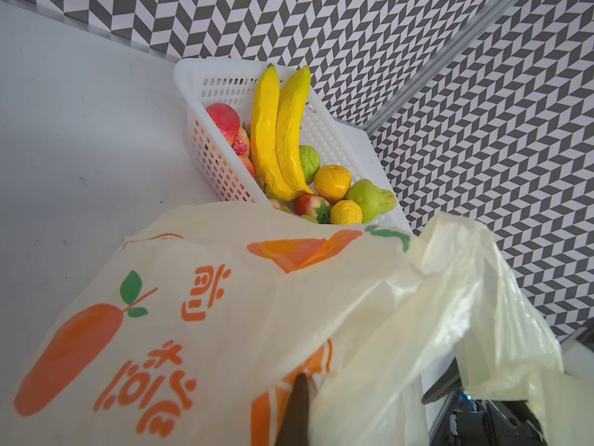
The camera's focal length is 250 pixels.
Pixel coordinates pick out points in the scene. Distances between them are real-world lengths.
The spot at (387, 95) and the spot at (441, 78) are 5.7 inches apart.
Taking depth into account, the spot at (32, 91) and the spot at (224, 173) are 8.3 inches apart.
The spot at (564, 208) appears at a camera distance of 22.1 inches.
